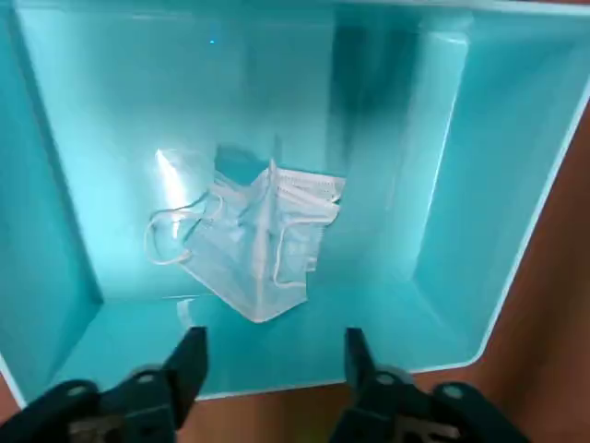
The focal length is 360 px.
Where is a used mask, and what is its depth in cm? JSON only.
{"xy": [263, 234], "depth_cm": 25.6}
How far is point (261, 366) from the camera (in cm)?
26.8
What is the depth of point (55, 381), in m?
0.24
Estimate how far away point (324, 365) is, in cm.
27.1
